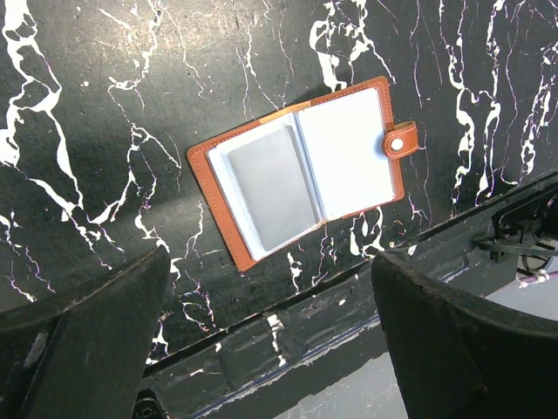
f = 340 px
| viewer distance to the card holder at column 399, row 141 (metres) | 0.26 |
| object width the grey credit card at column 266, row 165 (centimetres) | 5 |
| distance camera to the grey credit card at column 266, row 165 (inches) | 10 |
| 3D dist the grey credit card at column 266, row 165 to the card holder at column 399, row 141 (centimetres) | 10 |
